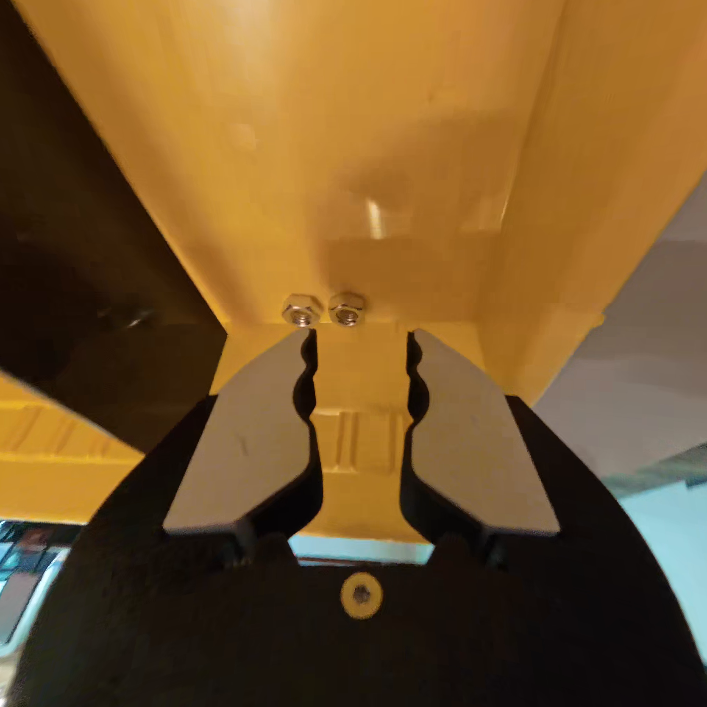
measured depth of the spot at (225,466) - 73 mm.
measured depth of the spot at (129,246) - 123 mm.
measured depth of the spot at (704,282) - 142 mm.
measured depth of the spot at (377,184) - 118 mm.
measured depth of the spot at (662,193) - 65 mm.
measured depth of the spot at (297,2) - 84 mm.
